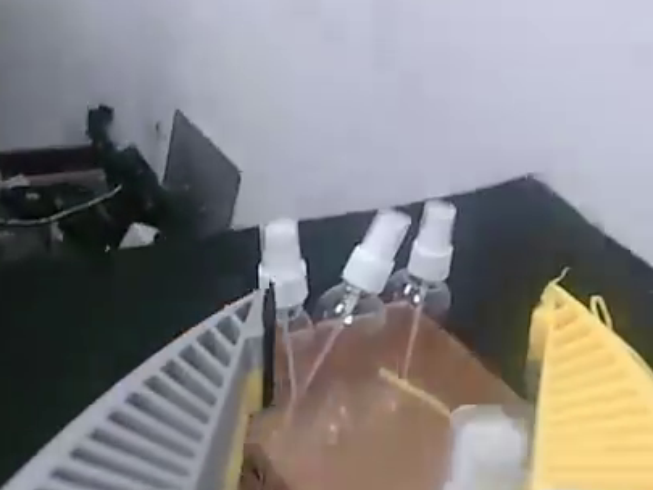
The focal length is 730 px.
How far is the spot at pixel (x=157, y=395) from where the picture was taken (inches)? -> 4.0
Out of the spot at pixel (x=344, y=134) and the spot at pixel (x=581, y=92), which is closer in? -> spot at pixel (x=581, y=92)
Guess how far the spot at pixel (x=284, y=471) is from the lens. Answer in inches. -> 13.9
